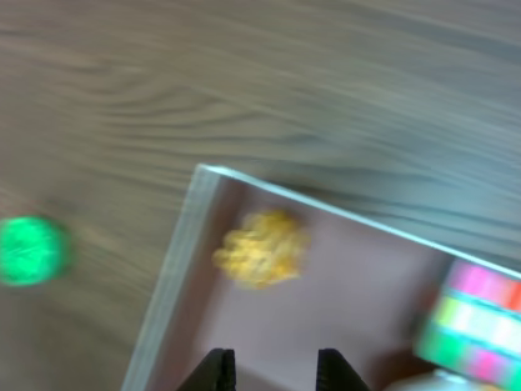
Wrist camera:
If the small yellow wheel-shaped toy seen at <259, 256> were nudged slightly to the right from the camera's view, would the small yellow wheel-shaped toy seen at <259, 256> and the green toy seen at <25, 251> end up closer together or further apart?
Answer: Further apart
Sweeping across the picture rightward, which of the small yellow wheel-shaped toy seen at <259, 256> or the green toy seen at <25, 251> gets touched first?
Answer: The green toy
